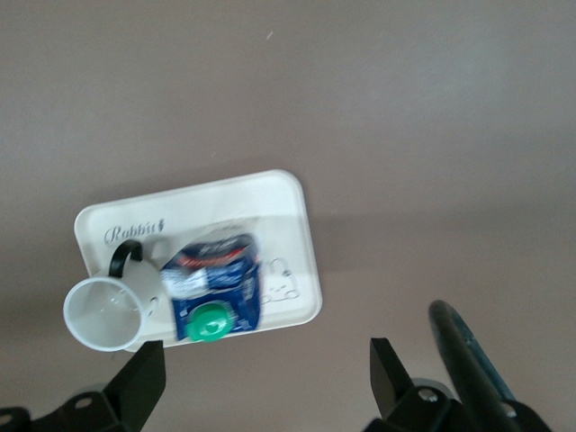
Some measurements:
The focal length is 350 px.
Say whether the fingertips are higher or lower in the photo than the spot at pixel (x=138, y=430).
higher

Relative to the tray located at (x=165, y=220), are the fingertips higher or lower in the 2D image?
lower

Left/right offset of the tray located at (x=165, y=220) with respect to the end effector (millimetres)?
154 millimetres left

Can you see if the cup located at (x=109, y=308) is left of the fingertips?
yep

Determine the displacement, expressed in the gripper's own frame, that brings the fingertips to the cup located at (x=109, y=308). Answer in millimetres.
231 millimetres left; 98 millimetres down; 297 millimetres forward

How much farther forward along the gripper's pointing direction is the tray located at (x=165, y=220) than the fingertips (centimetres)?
30.9 centimetres

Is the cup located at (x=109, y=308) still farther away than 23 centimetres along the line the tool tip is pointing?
yep

